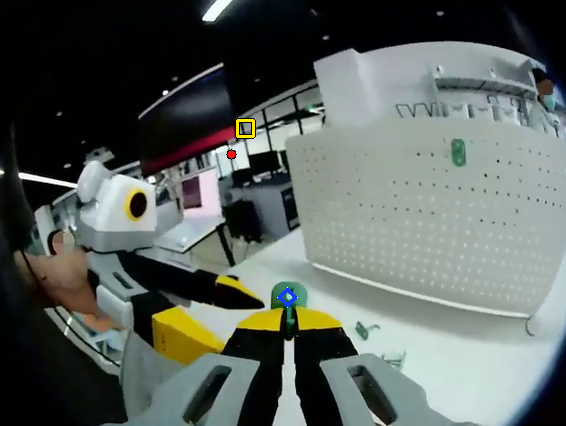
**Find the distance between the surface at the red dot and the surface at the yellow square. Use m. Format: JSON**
{"result_m": 0.90}

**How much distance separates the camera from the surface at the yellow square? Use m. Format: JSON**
{"result_m": 4.99}

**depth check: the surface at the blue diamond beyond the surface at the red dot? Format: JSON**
{"result": false}

